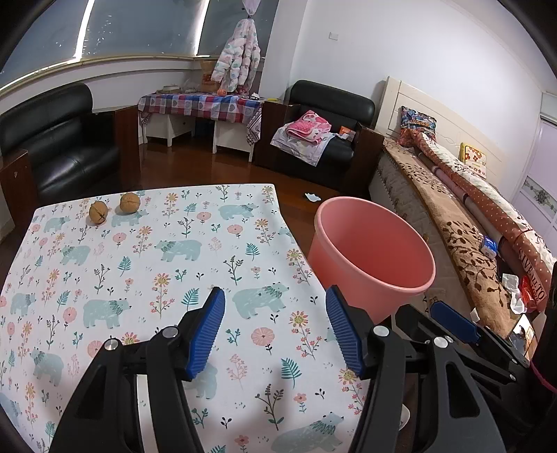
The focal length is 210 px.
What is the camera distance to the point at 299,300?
24.3 cm

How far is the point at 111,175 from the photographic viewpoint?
3.002ft

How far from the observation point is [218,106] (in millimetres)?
1452

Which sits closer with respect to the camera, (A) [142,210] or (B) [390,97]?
(A) [142,210]

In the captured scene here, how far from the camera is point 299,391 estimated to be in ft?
0.526

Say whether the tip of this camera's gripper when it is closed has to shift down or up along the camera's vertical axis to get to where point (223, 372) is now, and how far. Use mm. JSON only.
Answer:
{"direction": "down", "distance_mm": 90}

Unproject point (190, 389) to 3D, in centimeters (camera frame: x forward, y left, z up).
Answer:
(14.4, 7.6, -13.6)

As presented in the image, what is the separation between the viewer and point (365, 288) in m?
0.245

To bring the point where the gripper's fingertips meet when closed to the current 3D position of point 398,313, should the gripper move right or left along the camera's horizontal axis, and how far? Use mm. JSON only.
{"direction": "right", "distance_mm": 89}

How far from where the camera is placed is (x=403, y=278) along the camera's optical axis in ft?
1.183

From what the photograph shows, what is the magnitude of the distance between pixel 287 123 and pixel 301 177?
1.455 feet

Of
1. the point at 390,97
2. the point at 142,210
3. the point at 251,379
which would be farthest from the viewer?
the point at 390,97

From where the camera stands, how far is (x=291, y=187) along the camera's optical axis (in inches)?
59.82

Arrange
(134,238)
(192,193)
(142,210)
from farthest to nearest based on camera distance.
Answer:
(192,193) > (142,210) > (134,238)

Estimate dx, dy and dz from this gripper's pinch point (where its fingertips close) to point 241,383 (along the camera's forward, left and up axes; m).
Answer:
(0.030, 0.032, -0.098)

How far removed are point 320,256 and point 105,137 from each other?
1342mm

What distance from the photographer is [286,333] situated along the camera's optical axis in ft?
0.685

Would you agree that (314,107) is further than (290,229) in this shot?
Yes

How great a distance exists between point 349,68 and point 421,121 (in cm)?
86.2

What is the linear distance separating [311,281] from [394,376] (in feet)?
0.683

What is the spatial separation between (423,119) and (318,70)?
1127 mm

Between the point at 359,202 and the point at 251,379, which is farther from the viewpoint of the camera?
the point at 359,202

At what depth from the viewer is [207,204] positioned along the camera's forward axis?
1.147 feet

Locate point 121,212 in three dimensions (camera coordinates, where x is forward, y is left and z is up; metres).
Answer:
(0.291, 0.261, 0.041)

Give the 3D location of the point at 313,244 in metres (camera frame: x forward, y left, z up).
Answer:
(0.319, -0.056, -0.012)

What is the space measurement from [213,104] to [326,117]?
38.69 inches

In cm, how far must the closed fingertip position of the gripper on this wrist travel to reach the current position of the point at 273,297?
11.7
